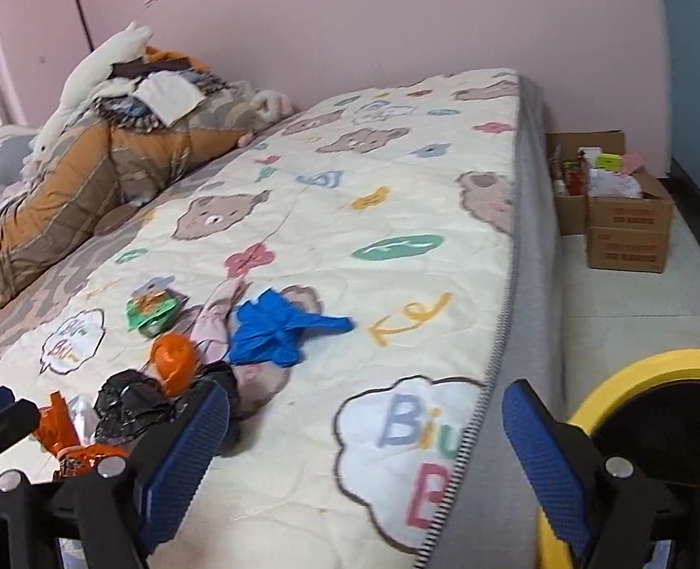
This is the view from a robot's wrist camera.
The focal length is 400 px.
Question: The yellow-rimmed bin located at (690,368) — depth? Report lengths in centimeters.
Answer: 24.2 cm

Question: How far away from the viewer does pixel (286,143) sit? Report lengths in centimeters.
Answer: 116.7 cm

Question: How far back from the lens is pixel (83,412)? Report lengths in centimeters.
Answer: 30.5 cm

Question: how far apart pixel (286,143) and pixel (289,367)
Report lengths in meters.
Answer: 0.969 m

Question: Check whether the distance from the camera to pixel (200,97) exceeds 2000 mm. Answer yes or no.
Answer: No

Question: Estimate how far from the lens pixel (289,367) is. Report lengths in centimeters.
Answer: 35.5 cm

